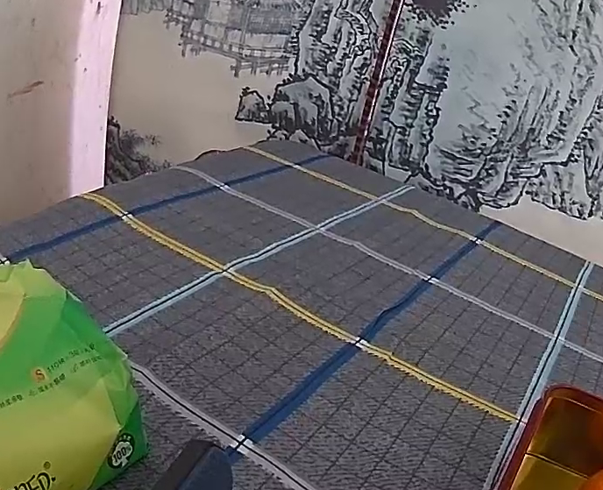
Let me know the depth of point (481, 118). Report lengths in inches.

24.1

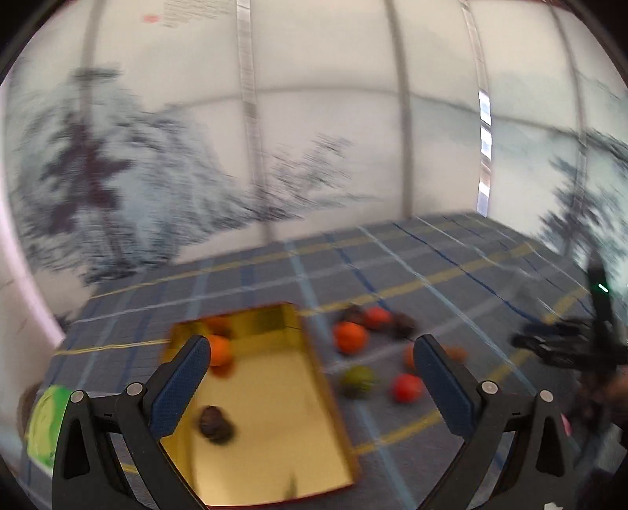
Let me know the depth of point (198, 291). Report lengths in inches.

17.4

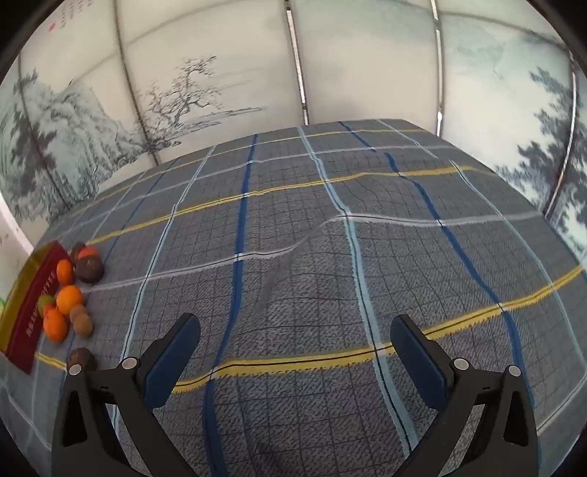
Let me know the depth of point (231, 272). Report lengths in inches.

7.1

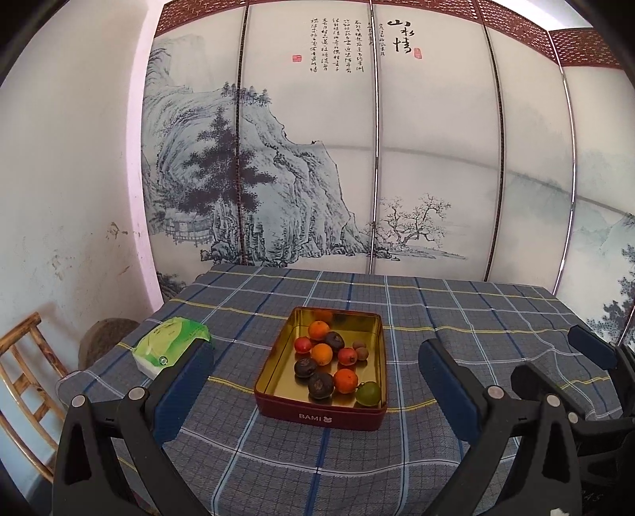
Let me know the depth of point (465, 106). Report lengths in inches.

24.3

